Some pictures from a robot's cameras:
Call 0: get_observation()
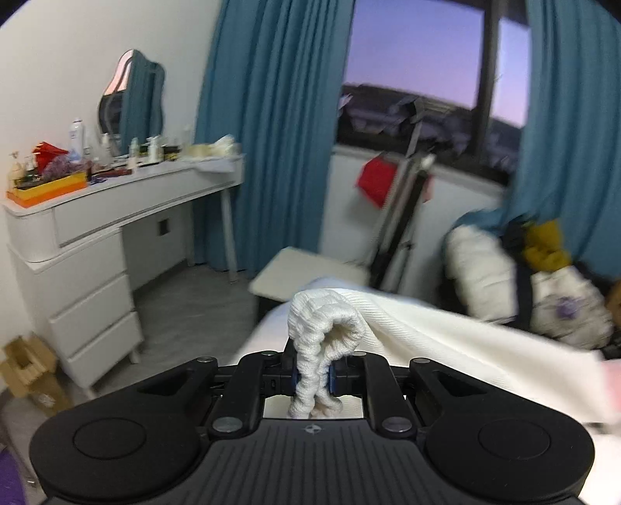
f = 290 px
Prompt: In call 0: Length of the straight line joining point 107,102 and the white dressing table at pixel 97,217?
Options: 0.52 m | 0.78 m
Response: 0.78 m

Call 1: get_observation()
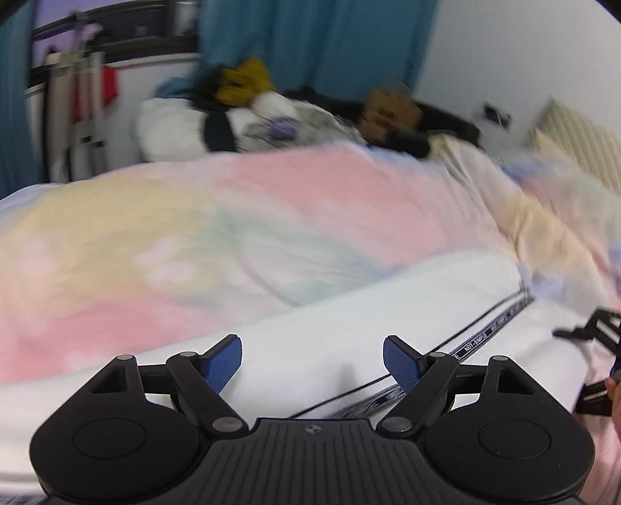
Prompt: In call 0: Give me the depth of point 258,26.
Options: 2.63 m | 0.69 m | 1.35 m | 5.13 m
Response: 1.35 m

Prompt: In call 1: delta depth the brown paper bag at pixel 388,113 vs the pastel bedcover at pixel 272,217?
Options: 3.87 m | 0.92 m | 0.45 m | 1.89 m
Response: 0.92 m

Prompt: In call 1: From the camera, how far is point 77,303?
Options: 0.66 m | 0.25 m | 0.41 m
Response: 0.25 m

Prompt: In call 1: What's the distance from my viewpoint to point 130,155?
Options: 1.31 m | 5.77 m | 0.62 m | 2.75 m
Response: 1.31 m

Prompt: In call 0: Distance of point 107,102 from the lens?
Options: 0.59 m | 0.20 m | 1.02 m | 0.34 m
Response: 1.02 m

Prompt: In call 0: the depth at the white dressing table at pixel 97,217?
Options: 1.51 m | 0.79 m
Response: 0.79 m

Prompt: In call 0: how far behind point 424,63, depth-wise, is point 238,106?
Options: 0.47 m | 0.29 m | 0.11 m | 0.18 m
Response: 0.29 m

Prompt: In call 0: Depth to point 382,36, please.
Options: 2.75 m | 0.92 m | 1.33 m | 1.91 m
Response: 1.33 m

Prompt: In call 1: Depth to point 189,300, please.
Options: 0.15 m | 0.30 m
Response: 0.30 m

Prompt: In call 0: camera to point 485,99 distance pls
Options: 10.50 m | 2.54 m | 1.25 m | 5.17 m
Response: 1.25 m

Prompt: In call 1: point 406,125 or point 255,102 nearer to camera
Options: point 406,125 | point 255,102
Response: point 255,102

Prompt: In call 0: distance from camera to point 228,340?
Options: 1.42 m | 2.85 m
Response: 1.42 m

